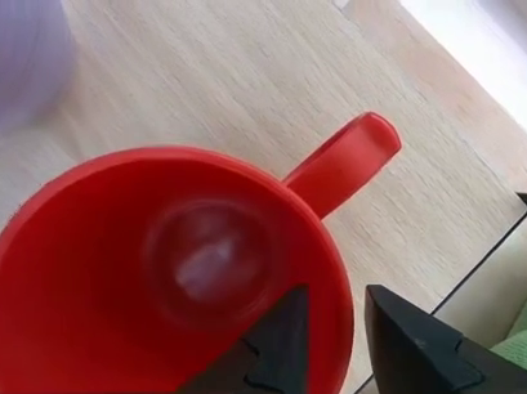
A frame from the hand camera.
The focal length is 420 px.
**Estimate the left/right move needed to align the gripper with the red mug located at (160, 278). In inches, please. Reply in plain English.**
Something like 2.5 in to the left.

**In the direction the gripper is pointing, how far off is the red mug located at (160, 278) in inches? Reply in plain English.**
Approx. 1.6 in.

